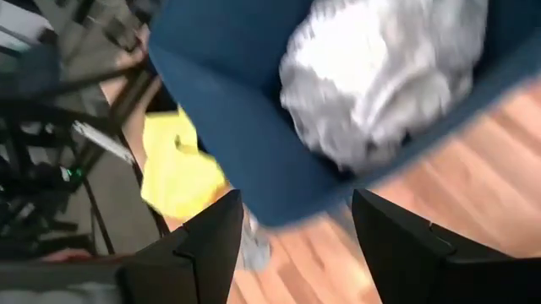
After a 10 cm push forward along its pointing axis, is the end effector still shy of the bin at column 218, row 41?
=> Yes
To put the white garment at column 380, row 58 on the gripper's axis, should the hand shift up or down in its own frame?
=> You'd move up.
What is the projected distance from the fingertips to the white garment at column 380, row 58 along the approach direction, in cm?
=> Roughly 24.0 cm ahead of the tips.
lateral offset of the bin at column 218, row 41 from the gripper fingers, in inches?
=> I'd say 3.3 in to the left.
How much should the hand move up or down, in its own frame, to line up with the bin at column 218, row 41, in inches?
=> Shift 2.6 in up.
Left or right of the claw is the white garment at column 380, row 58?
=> My answer: right.
